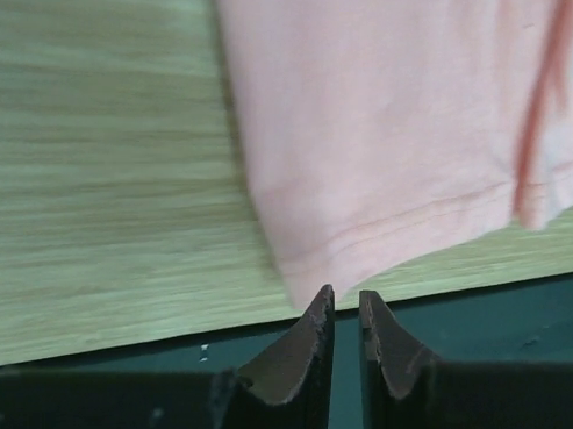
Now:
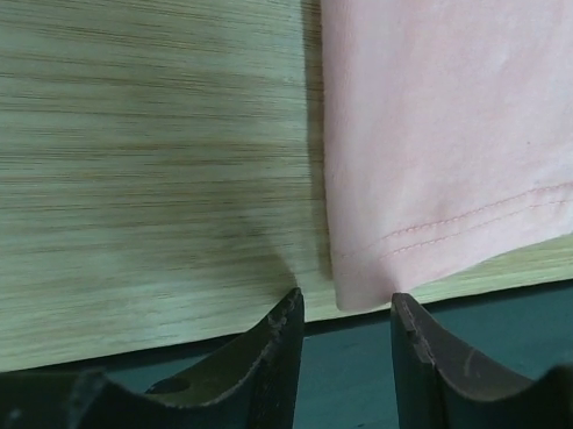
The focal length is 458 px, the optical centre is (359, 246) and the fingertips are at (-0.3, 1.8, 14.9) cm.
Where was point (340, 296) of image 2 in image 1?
[291, 298]
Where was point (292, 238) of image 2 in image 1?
[230, 252]
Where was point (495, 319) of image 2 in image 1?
[427, 321]
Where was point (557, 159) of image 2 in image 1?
[449, 176]
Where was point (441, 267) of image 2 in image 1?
[360, 271]
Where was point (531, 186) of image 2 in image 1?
[431, 199]
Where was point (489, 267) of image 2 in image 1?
[411, 275]
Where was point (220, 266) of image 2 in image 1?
[172, 276]
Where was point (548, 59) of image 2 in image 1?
[422, 100]
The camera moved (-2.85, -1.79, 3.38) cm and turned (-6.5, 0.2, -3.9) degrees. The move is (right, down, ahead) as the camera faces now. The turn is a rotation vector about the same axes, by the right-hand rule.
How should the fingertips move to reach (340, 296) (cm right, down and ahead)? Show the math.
In image 1: (291, 298)
Lens distortion: small
Without the rotation = (291, 298) rotated by (6.5, -0.2, 3.9) degrees = (288, 241)
Parallax in y = 241 - 296 = -55 px
Pixels from centre = 241 - 246 = -5 px
Depth = (focal length * move down - pixels from centre * move ahead) / parallax = (458 * (-1.79) - (-5) * 3.38) / (-55) = (-819.82 - (-16.9)) / (-55) = -802.92 / (-55) = 14.6 cm
Right of the camera = (x - centre x) * depth / focal length = (340 - 359) * 14.6 / 458 = -0.6 cm
Down from the camera = (y - centre y) * depth / focal length = (296 - 246) * 14.6 / 458 = 1.6 cm
Offset = (right, down, depth) - fingertips = (-0.6, 1.6, 14.6) - (-0.3, 1.8, 14.9) = (-0.3, -0.2, -0.3) cm
If I closed now, would that point be between the fingertips? yes
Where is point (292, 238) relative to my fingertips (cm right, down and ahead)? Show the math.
In image 1: (230, 252)
Lens distortion: small
Without the rotation = (230, 252) rotated by (6.5, -0.2, 3.9) degrees = (229, 191)
Parallax in x = 229 - 292 = -63 px
Pixels from centre = 229 - 359 = -130 px
Depth = (focal length * move right - pixels from centre * move ahead) / parallax = (458 * (-2.85) - (-130) * 3.38) / (-63) = (-1305.3 - (-439.4)) / (-63) = -865.9 / (-63) = 13.7 cm
Right of the camera = (x - centre x) * depth / focal length = (292 - 359) * 13.7 / 458 = -2.0 cm
Down from the camera = (y - centre y) * depth / focal length = (238 - 246) * 13.7 / 458 = -0.2 cm
Offset = (right, down, depth) - fingertips = (-2.0, -0.2, 13.7) - (-0.3, 1.8, 14.9) = (-1.7, -2.0, -1.2) cm
If I closed now, would that point be between the fingertips? no
